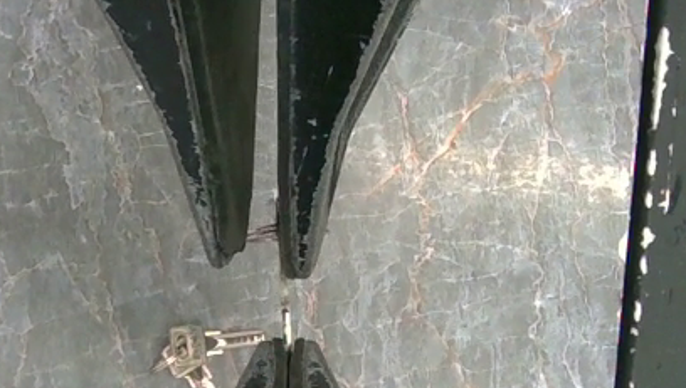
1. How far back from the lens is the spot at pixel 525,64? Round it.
About 34 centimetres
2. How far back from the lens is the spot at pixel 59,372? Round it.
About 31 centimetres
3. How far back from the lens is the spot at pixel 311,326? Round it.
About 32 centimetres
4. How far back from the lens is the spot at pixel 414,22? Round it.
About 34 centimetres
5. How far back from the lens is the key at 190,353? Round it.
About 31 centimetres
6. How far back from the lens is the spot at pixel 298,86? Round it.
About 10 centimetres
